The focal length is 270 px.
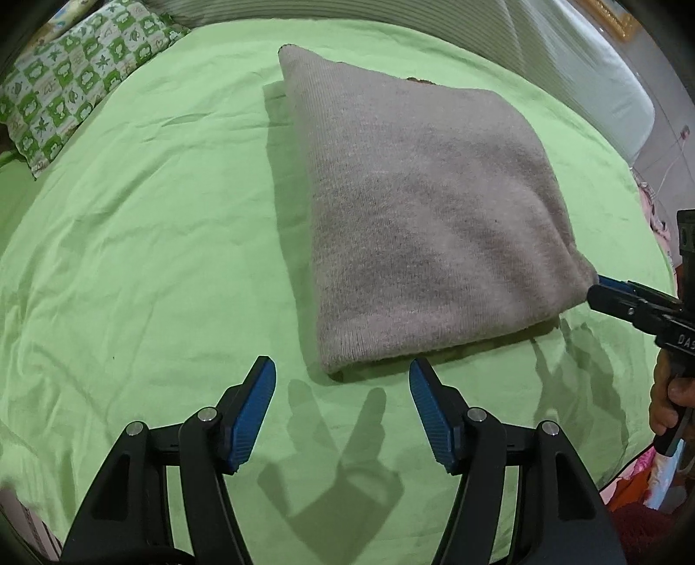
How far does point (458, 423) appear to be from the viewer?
7.1 cm

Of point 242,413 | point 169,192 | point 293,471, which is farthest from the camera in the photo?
point 169,192

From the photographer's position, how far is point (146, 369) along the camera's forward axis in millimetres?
128

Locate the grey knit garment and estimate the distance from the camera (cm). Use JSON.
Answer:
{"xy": [417, 209], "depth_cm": 13.3}

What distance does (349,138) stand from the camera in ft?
0.46

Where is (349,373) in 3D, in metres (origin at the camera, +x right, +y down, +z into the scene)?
(0.003, 0.047, 0.145)

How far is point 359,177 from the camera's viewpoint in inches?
5.21

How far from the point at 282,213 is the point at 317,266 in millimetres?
60

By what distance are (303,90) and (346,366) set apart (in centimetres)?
19.4

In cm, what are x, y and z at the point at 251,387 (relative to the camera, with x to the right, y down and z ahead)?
(-3.4, 3.6, 9.0)

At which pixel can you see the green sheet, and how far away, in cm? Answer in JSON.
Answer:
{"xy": [152, 261], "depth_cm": 15.3}

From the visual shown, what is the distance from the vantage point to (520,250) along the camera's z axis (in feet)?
0.45

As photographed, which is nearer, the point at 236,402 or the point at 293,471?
the point at 236,402

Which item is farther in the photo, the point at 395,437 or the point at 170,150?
the point at 170,150

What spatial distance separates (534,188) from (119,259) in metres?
0.31

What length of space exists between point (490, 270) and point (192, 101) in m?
0.35

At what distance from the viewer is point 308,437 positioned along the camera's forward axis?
0.13 metres

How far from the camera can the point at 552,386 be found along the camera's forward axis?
0.15 metres

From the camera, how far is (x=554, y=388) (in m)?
0.15
